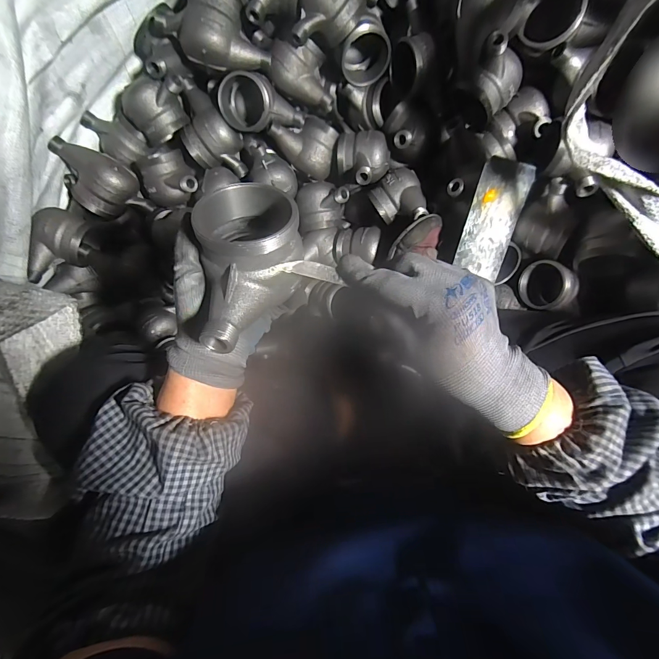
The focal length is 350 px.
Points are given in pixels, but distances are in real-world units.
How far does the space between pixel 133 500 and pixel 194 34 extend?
56.6 centimetres

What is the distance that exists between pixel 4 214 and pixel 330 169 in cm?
44.5

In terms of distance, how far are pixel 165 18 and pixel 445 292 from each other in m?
0.557

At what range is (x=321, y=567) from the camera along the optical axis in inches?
8.98

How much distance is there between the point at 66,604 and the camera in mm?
229

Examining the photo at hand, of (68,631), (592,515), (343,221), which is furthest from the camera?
(343,221)

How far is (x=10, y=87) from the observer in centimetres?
36.3

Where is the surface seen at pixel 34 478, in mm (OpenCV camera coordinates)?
(-270, 136, 323)

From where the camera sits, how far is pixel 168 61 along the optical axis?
0.509 m

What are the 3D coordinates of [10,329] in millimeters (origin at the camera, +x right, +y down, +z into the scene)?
(-239, 0, 265)

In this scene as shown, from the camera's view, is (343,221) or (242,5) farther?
(343,221)

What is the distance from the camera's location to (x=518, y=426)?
245 mm

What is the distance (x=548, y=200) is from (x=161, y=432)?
0.573 m

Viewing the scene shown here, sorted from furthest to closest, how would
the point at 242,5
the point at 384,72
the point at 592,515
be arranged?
the point at 384,72
the point at 242,5
the point at 592,515

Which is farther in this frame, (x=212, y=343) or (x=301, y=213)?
(x=301, y=213)

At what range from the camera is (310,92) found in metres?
0.551

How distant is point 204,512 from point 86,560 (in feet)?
0.257

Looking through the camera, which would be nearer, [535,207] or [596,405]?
[596,405]

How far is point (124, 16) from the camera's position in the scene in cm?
49.4

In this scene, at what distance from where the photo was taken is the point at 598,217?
48.6cm

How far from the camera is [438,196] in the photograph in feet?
1.888

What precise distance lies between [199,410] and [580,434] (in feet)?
0.903

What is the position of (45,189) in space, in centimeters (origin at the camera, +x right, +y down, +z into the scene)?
(-43.6, -21.4, 54.1)
